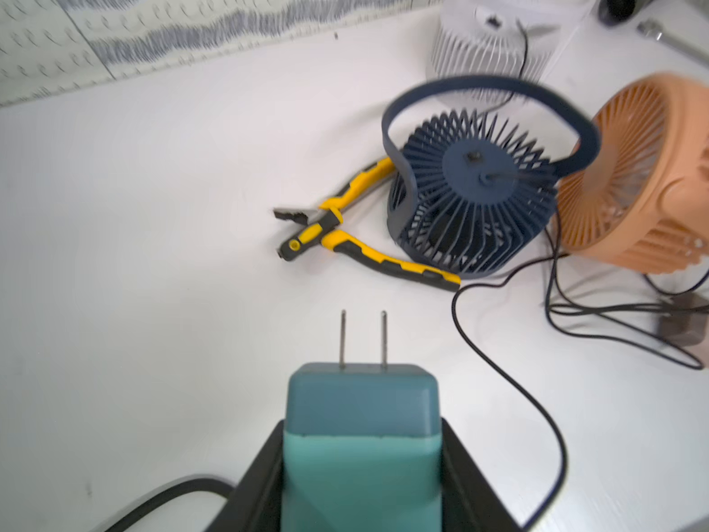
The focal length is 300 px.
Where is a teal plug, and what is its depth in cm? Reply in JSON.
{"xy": [363, 438], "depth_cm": 7.4}
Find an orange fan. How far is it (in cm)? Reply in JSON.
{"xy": [693, 145], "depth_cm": 17.5}
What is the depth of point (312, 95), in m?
0.356
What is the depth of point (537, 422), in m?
0.232
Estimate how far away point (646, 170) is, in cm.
19.1
